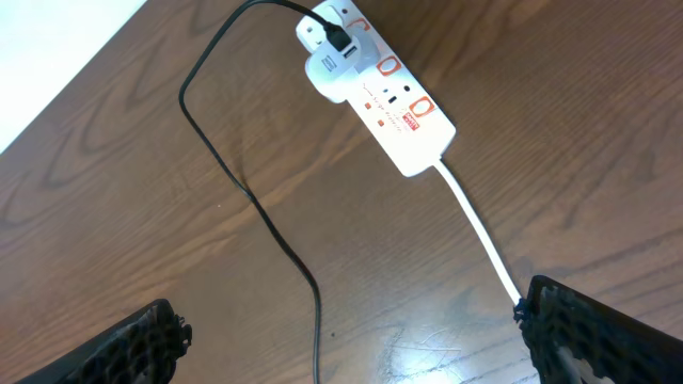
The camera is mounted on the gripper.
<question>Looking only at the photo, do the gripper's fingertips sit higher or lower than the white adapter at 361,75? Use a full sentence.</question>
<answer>The gripper's fingertips are lower in the photo.</answer>
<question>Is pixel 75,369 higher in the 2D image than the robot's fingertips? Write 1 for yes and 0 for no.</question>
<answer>0.</answer>
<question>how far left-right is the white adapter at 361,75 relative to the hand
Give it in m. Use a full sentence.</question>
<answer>The arm's lateral step to align the jaws with the white adapter at 361,75 is 0.020 m to the right.</answer>
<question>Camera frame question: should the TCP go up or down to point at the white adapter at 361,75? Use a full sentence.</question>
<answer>For pointing at the white adapter at 361,75, the required shift in the wrist image is up.</answer>
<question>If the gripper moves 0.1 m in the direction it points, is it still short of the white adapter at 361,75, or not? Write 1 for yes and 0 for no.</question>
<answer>1</answer>
